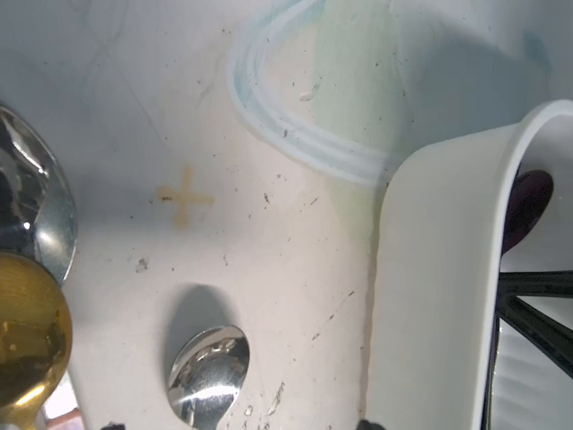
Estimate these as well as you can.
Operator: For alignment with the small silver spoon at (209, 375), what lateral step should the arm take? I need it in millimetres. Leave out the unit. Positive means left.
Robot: 12
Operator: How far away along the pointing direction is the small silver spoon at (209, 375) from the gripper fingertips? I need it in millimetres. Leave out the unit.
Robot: 28
